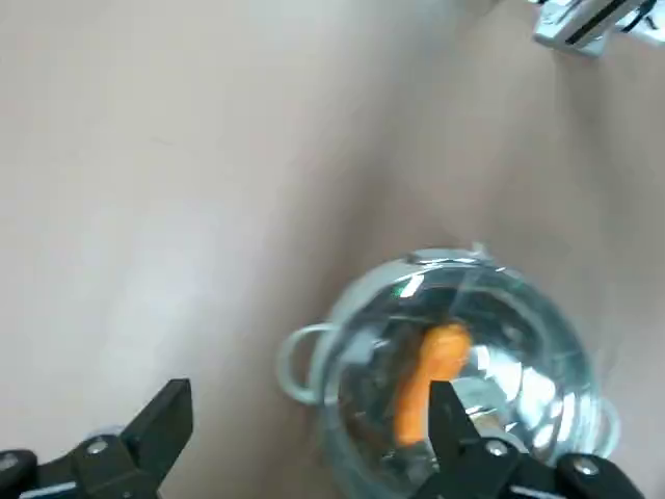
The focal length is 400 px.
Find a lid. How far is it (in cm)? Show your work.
Pixel: (462, 321)
Edge pixels: (322, 396), (576, 337)
Size in the image = sqrt((576 - 322)**2 + (396 - 337)**2) = 261 px
True size ~ 24.0 cm
Distance from the camera = focal length * true size / size in the image = 400 * 24.0 / 261 = 36.8 cm
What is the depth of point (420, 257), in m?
0.39
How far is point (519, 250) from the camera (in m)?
0.48
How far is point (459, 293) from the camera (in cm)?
38.0
